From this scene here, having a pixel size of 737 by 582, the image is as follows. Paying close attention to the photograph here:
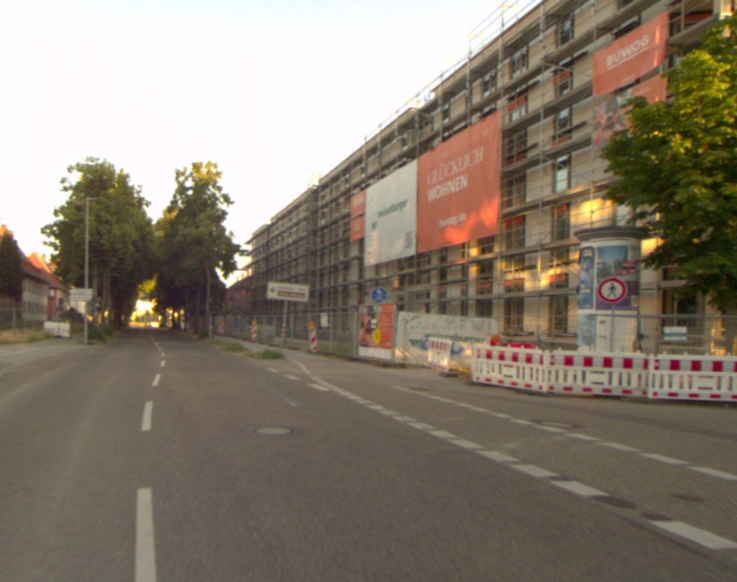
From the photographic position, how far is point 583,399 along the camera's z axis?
52.6 feet

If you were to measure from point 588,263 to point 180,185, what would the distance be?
46.9 metres

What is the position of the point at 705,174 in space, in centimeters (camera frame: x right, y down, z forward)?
(760, -271, 1727)

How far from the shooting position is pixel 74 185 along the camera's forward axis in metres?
39.2

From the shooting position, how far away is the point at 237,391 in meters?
14.1

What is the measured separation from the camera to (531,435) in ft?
33.8

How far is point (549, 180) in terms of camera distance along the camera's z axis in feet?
102

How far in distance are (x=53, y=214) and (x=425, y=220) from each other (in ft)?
81.6

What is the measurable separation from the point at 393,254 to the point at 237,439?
1414 inches

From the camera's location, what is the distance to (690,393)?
18.3 metres

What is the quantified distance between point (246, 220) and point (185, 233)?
10674mm

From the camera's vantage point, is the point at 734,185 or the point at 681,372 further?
the point at 734,185

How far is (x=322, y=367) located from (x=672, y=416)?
38.0 feet

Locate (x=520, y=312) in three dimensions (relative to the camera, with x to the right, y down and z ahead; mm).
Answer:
(6830, 1101, 32583)

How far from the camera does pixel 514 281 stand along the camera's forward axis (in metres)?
33.0

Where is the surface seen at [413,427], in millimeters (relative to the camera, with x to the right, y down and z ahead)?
(600, 2179, 10235)

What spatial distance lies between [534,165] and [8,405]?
26.1 metres

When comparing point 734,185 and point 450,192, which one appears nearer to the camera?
point 734,185

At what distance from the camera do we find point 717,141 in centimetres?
1633

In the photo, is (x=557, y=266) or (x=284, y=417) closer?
(x=284, y=417)

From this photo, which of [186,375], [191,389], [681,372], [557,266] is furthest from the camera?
[557,266]

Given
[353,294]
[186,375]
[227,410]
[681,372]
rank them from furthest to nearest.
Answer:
[353,294] > [186,375] > [681,372] > [227,410]

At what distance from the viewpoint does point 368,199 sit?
49.1 m
